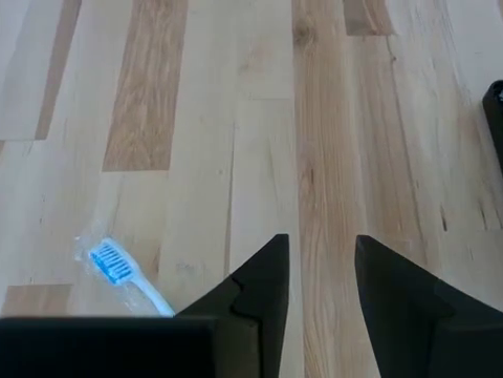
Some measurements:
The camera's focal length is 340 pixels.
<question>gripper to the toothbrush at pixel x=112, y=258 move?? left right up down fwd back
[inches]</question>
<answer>Left 4.5 inches, down 2.0 inches and forward 2.9 inches</answer>
